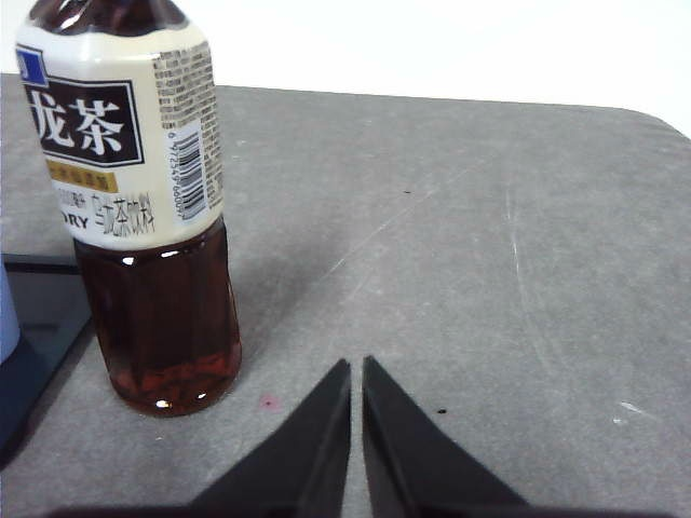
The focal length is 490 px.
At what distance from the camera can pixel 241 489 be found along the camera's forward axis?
0.227 feet

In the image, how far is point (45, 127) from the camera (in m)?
0.16

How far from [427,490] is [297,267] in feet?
0.92

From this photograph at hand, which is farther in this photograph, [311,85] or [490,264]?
[311,85]

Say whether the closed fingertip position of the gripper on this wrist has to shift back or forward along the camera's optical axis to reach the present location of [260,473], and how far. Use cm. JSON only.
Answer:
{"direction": "back", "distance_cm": 5.0}

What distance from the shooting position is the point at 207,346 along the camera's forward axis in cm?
22.6

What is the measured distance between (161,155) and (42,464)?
15.2 centimetres

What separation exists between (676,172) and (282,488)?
585mm

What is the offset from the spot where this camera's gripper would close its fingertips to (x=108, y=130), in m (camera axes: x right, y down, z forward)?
(-0.079, -0.070, 0.031)

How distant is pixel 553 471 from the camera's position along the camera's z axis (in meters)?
0.23

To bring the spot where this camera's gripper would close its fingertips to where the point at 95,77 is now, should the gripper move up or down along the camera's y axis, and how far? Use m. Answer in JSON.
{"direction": "up", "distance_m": 0.083}

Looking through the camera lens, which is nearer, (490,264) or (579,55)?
(490,264)

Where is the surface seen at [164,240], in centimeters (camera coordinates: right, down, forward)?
(-7.1, -0.7, 18.3)

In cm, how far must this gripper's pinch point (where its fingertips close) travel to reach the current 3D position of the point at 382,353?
16.0

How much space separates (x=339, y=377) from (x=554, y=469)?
169 mm

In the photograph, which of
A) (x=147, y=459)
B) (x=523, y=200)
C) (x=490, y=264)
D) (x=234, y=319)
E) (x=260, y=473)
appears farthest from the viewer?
(x=523, y=200)

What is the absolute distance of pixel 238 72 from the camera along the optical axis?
0.66m

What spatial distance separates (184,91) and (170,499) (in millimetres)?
164

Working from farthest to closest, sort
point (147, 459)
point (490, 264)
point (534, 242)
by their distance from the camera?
point (534, 242), point (490, 264), point (147, 459)

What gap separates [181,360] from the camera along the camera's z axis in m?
0.22

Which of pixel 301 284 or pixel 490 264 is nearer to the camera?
pixel 301 284

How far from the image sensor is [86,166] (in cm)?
16.1

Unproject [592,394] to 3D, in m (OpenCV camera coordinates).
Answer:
(0.129, 0.074, 0.265)

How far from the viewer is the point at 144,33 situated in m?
0.15

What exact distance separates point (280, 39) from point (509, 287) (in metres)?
0.47

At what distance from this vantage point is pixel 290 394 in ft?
0.83

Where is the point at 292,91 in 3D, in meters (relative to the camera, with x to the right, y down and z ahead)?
(-0.085, -0.229, 0.670)
